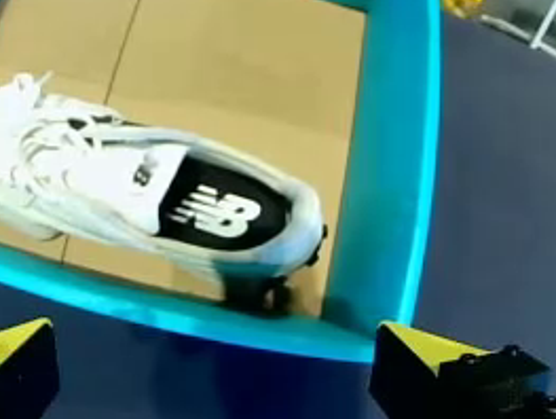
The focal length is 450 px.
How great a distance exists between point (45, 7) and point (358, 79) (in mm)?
297

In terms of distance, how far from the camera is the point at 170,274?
33.5 centimetres

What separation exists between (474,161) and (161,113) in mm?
296

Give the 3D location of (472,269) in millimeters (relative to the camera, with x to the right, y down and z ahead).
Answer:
(184, 59, 391)

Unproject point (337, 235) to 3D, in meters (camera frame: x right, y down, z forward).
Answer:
(0.048, 0.022, 0.360)

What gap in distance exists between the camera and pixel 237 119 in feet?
1.186

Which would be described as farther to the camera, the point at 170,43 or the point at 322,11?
the point at 322,11

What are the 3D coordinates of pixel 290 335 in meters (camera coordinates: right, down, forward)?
(0.007, 0.063, 0.217)

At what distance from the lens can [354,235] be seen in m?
0.323

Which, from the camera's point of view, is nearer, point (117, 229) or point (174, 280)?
point (117, 229)

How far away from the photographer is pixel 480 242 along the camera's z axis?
1.299 feet

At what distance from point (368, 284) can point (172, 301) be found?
0.399ft

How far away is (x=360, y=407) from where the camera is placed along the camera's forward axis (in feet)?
1.161

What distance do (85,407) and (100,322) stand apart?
0.245 feet

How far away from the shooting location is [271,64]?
0.372 metres

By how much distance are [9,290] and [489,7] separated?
1708 millimetres

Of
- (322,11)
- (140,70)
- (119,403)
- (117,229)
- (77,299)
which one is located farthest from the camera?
(322,11)

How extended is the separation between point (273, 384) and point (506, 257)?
0.252m

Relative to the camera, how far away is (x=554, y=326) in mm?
403

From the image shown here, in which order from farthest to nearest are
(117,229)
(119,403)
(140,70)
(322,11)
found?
(322,11), (140,70), (119,403), (117,229)

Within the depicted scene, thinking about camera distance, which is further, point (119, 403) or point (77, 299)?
point (119, 403)

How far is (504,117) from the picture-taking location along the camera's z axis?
42.1 centimetres

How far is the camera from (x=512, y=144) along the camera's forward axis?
41.8cm
